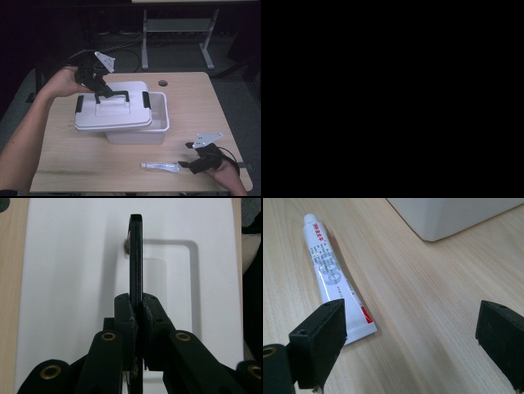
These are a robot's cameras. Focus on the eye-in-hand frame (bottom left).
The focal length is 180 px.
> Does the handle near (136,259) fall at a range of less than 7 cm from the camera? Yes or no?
no
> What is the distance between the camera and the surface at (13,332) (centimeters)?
33 cm
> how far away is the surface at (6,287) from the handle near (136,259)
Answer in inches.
14 in
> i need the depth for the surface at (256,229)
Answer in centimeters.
52 cm
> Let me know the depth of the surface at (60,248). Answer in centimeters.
21 cm
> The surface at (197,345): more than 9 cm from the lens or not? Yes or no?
no
